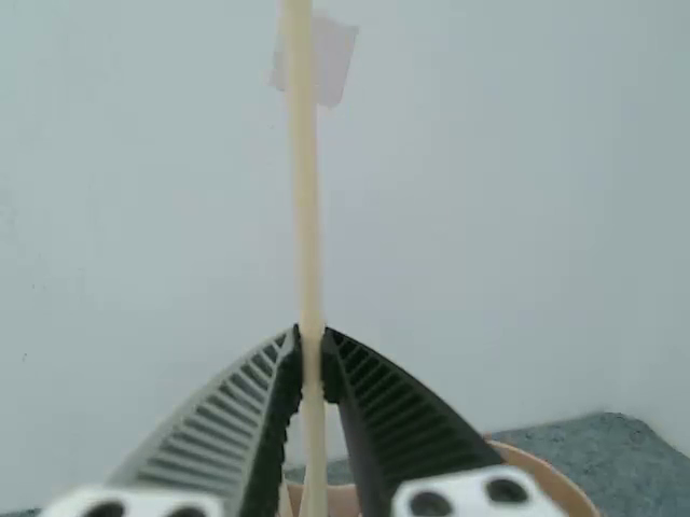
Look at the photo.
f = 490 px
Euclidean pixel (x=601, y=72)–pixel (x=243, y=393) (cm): 54.6
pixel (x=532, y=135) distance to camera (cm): 48.9
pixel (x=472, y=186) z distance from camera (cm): 47.6
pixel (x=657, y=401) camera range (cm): 69.5
